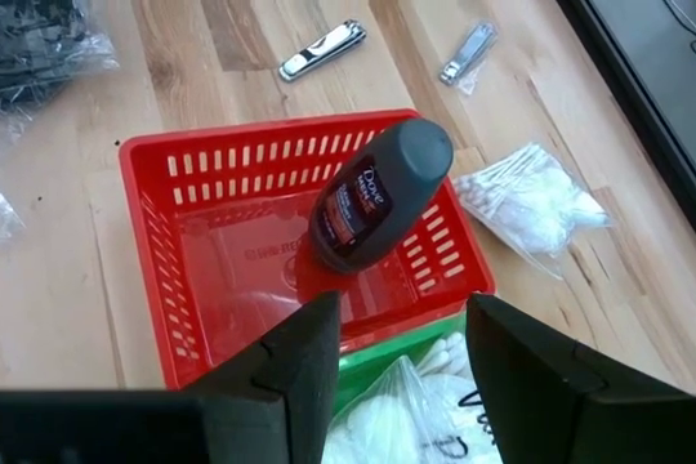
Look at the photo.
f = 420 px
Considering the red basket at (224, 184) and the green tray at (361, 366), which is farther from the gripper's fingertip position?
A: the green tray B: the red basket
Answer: B: the red basket
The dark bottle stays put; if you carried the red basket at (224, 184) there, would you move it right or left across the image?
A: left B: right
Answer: B: right
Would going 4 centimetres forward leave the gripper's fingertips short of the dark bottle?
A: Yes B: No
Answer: A: Yes
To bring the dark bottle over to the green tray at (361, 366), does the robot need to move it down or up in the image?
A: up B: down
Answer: B: down
